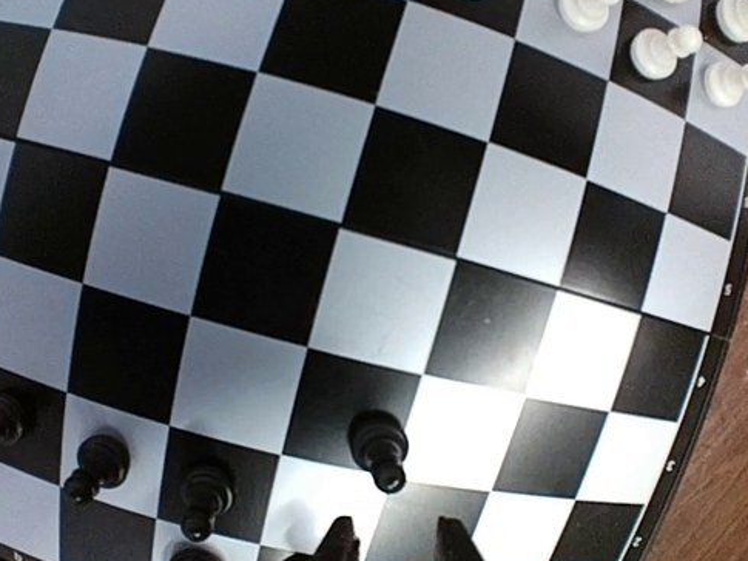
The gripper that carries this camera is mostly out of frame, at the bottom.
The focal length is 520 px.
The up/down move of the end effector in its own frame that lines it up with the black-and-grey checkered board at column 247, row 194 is 0.05 meters up.
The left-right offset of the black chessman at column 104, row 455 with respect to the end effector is 0.08 meters left.
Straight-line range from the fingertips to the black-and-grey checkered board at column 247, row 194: 0.09 meters.
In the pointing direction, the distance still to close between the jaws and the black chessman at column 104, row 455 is 0.02 meters.
